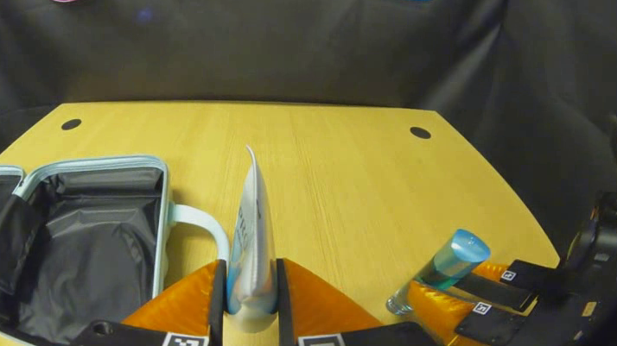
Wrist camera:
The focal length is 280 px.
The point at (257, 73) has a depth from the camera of 58.1 centimetres.
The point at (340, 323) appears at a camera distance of 8.7 centimetres.
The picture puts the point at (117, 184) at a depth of 30.7 centimetres.
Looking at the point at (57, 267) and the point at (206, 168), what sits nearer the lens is the point at (57, 267).
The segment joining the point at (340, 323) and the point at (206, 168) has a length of 37.8 centimetres.
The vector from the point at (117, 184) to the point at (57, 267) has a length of 16.0 centimetres.
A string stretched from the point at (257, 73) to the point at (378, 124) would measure 30.7 centimetres.
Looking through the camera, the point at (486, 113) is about 65.7 centimetres away.
